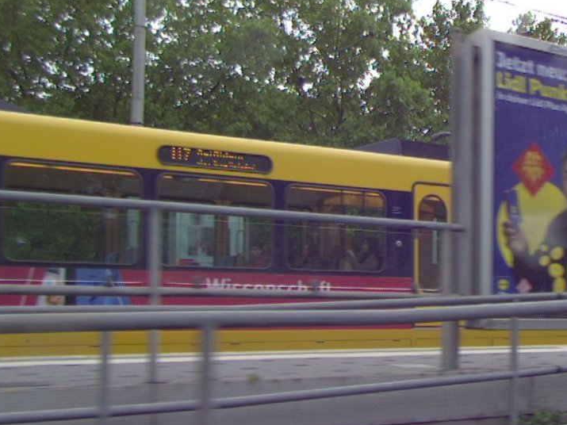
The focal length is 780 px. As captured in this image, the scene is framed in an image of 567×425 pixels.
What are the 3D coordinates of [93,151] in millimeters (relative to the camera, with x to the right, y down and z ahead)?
(-2185, -670, 9712)

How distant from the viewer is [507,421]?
4.60 metres

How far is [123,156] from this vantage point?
982cm

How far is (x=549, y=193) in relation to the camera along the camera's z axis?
16.8ft

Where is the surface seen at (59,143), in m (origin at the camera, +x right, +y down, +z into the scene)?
(-2.52, -0.74, 9.54)

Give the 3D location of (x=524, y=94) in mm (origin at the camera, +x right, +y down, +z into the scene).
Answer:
(1596, -751, 5080)

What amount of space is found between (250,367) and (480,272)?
5.35ft

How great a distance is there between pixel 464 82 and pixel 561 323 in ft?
5.36

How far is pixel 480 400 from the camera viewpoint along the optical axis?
4.65 metres

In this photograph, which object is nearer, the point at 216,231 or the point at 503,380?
the point at 503,380

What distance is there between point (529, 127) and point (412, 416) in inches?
78.8

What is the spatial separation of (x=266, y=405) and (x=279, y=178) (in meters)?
6.56

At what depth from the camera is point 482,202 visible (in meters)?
4.89

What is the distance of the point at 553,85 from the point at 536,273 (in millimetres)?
1239

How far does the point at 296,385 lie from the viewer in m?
4.23

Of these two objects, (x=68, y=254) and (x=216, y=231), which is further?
(x=216, y=231)

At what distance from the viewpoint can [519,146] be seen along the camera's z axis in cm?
505

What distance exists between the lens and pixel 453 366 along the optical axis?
4.61m

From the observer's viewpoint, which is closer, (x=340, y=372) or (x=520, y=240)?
(x=340, y=372)

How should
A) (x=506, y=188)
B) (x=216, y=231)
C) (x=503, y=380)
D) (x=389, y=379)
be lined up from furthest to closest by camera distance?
(x=216, y=231) > (x=506, y=188) > (x=503, y=380) > (x=389, y=379)

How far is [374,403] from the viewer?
4.38 m

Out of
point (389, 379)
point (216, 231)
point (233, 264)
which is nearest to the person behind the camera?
point (389, 379)

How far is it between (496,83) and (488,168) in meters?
0.54
